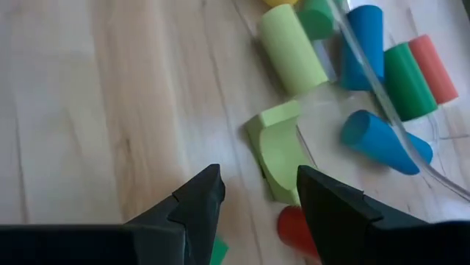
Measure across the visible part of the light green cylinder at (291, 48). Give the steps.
Actual size ≈ 2.9 cm
Endpoints: (271, 59), (308, 40)
Size in the image = √((308 − 271)² + (59 − 40)²) = 42 px
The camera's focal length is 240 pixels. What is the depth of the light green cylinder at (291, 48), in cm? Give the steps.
Distance = focal length × actual size / size in the image = 240 × 2.9 / 42 = 16.6 cm
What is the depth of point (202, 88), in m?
0.169
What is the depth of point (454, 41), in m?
0.271
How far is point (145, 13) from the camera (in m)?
0.168
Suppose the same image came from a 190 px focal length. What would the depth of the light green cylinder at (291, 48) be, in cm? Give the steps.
Distance = focal length × actual size / size in the image = 190 × 2.9 / 42 = 13.1 cm
